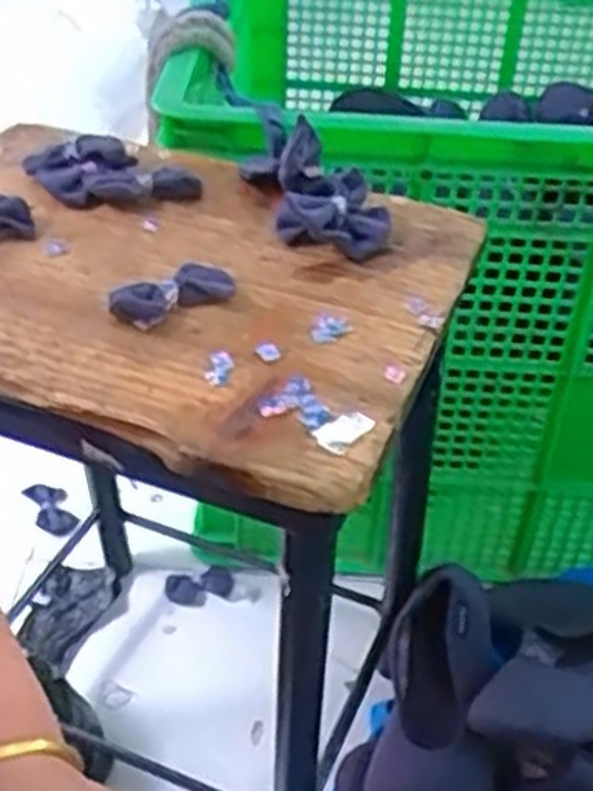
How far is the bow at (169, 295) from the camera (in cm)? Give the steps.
Edge pixels: (112, 315), (229, 274)
Actual size ~ 7.3 cm
Apparent size = sqrt((229 - 112)**2 + (315 - 274)**2) = 124 px
Focal length ~ 980 px
Depth = focal length * actual size / apparent size = 980 * 7.3 / 124 = 57.7 cm
